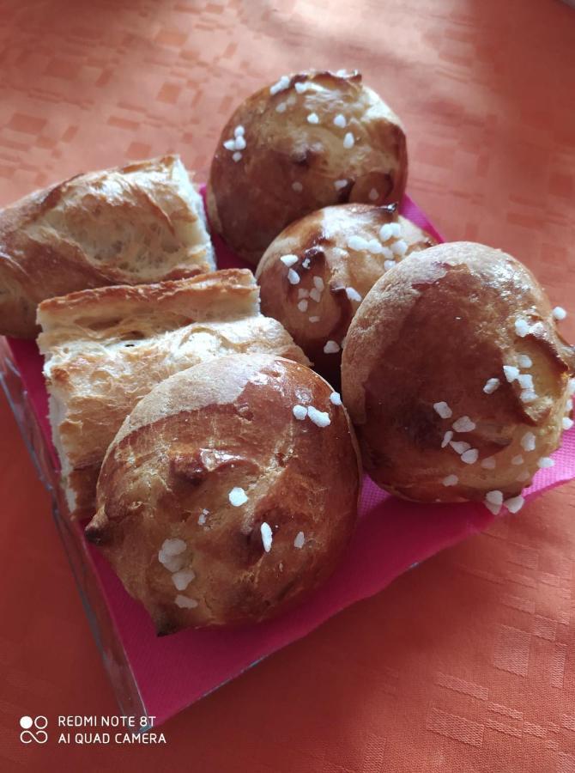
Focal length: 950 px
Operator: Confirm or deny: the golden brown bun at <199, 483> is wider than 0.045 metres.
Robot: yes
